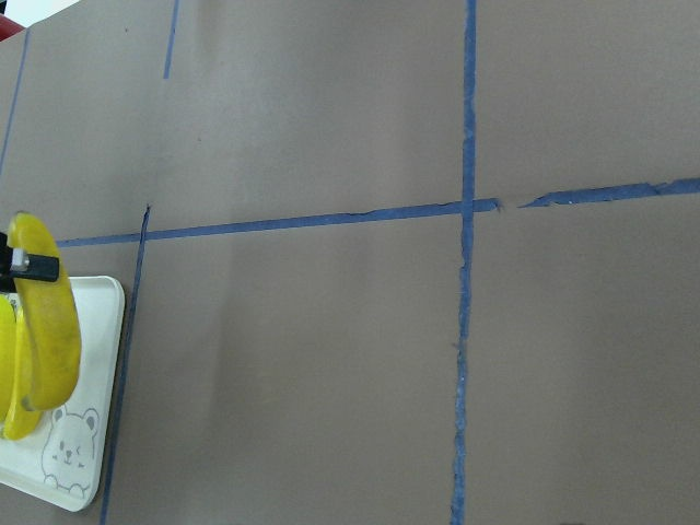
(1) The spot at pixel (675, 223) to the spot at pixel (436, 500), how far, in inches?
Solution: 10.0 inches
(2) At what distance from the camera does the spot at pixel (633, 327) appear, in inches?
Solution: 12.9 inches
(3) Could you estimate how far the spot at pixel (431, 53) is from the camera, in inches?
Solution: 17.6 inches
(4) Give me the range from the camera to the spot at pixel (246, 166). Measure in inches.
Solution: 21.3 inches
